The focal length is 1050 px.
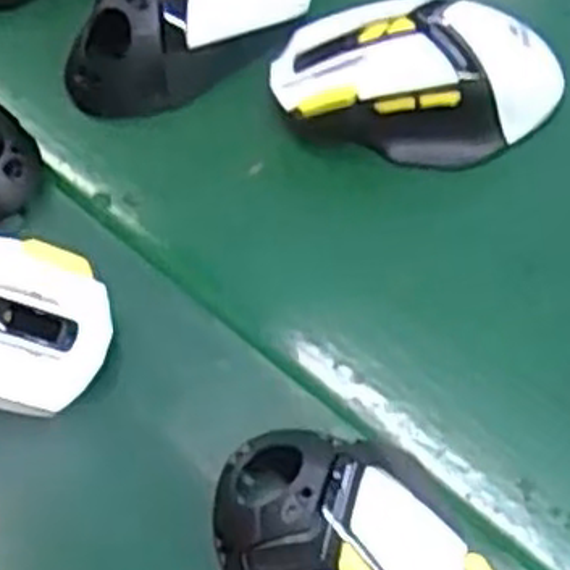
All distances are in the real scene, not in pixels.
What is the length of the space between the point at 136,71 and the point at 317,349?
6.31 inches

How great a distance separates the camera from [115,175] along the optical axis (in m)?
0.463

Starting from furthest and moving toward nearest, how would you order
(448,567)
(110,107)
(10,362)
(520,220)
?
(110,107) > (520,220) > (10,362) > (448,567)

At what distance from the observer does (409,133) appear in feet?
1.461

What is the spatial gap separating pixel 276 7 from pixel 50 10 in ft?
0.366

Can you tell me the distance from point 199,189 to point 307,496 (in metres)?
0.168

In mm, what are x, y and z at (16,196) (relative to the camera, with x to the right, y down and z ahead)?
(-112, -37, 446)

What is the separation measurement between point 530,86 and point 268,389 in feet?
0.565

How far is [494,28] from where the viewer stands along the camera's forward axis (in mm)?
440

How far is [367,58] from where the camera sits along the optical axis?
44.2 cm

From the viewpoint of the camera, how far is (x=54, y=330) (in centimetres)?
39.1

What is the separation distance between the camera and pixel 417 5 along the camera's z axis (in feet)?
1.482

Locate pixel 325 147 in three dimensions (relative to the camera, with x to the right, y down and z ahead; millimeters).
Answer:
(18, -59, 454)

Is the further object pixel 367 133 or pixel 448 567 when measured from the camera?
pixel 367 133

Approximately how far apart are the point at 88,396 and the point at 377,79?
174mm

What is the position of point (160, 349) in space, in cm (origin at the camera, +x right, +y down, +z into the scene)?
(-4.9, 2.5, 41.1)

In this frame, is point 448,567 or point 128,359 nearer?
point 448,567

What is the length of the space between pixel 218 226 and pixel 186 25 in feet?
0.321

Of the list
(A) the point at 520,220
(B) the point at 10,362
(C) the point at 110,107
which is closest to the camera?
(B) the point at 10,362

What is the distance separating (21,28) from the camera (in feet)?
1.694

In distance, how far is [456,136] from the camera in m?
0.443

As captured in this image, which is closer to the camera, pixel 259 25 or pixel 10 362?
pixel 10 362

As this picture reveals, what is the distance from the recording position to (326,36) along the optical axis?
1.520 ft
